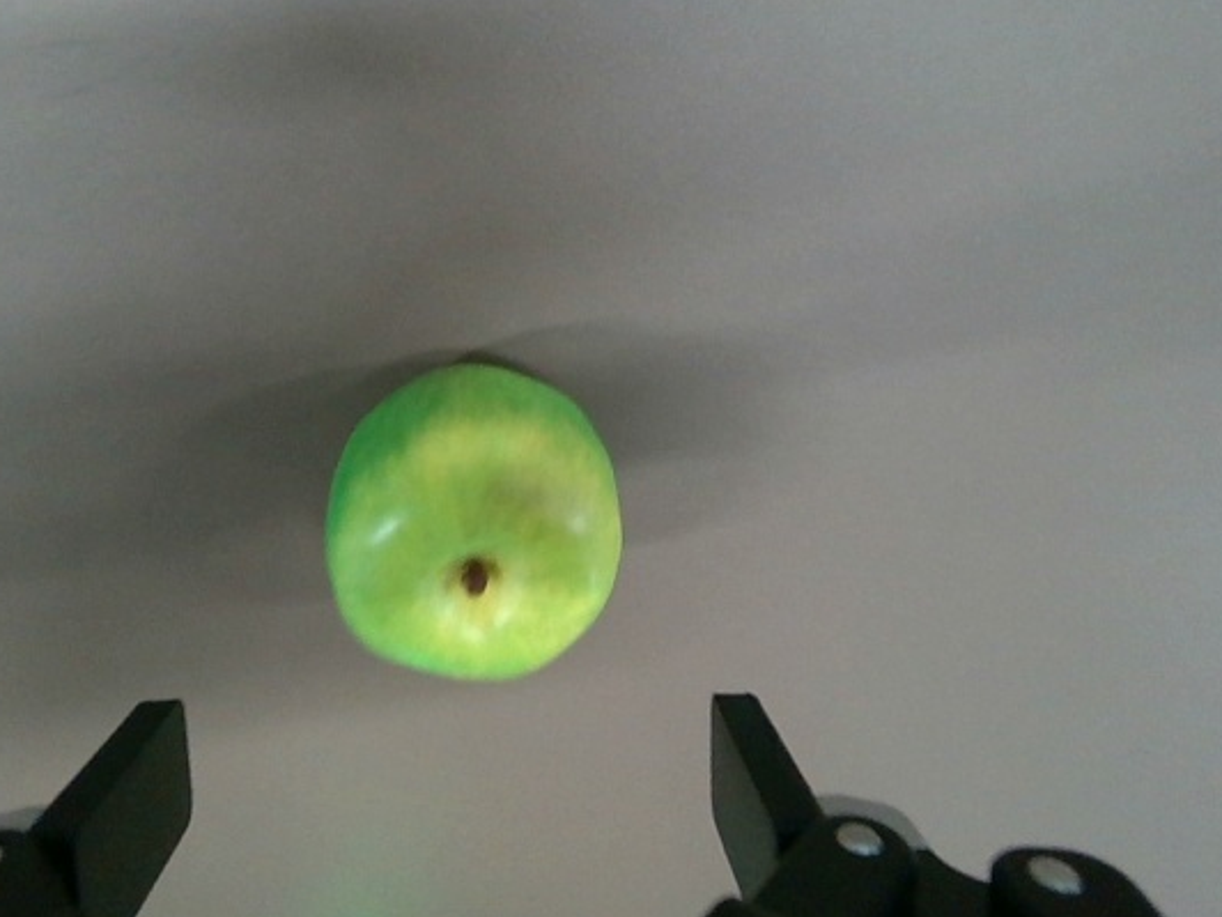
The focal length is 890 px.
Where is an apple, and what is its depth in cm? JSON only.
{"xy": [474, 502], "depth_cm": 20.9}
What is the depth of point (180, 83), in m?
0.219
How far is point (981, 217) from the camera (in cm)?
24.1
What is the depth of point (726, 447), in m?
0.276
